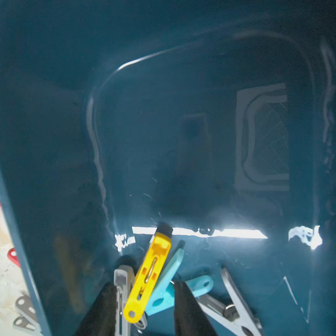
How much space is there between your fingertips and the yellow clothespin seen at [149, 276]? Around 3.9 centimetres
